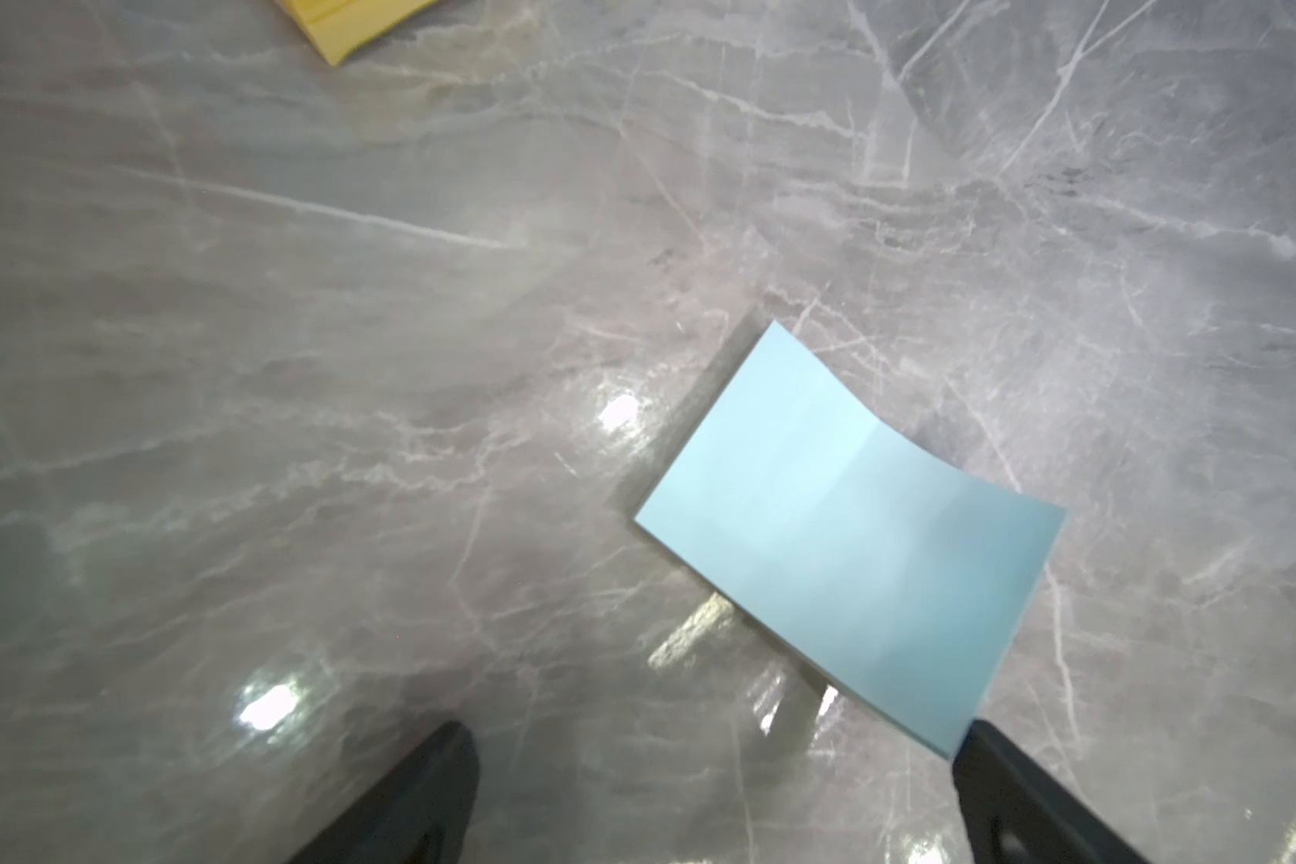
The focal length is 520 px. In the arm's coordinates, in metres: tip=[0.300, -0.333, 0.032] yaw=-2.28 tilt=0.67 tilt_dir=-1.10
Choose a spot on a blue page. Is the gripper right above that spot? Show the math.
Blue page: pixel (871, 552)
Where the gripper would land: (696, 718)
Gap right in the image ~ 0.038 m
Gap up in the image ~ 0.033 m
Image right, in the arm's axes = (cos(yaw), sin(yaw)) = (cos(-2.28), sin(-2.28)) = (-0.651, -0.759)
Image up, in the arm's axes = (-sin(yaw), cos(yaw)) = (0.759, -0.651)
Move = gap right * image right + gap up * image up = 0.038 * (-0.651, -0.759) + 0.033 * (0.759, -0.651) = (0.000, -0.050) m
New position = tip + move = (0.300, -0.333) + (0.000, -0.050) = (0.300, -0.383) m
Length of the move = sqrt(0.000**2 + (-0.050)**2) = 0.050 m
Lined up (within 0.02 m)? 0.050 >= 0.02, so no
